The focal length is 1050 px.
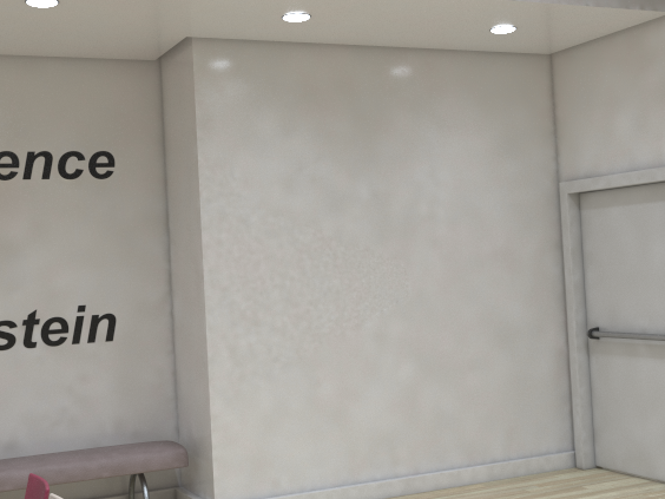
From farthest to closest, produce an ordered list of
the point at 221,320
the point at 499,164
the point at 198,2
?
1. the point at 499,164
2. the point at 221,320
3. the point at 198,2

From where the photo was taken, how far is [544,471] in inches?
341

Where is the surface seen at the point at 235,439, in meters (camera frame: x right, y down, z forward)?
(-0.71, 1.38, 7.62)

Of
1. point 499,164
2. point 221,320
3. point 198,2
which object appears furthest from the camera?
point 499,164

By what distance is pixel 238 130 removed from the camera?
772cm

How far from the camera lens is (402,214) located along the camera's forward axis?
827 centimetres

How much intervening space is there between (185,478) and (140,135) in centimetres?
271

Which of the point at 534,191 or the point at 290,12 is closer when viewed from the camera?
the point at 290,12

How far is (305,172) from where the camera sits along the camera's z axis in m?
7.93

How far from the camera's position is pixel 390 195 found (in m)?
8.23

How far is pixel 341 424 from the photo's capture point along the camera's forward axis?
7976 mm

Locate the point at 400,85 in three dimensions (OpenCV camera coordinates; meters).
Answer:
(0.54, -1.31, 8.30)

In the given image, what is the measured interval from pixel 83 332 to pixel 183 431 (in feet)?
3.58

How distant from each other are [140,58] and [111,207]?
118cm

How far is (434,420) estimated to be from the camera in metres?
8.32

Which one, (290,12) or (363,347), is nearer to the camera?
(290,12)

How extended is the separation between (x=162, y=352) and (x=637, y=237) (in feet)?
12.6

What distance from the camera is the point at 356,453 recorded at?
316 inches

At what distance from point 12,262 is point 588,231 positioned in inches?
181

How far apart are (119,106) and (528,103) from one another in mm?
3389

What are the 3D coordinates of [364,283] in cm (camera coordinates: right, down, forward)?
(25, 26, 811)

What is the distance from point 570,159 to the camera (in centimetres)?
876

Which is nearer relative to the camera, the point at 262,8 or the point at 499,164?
the point at 262,8
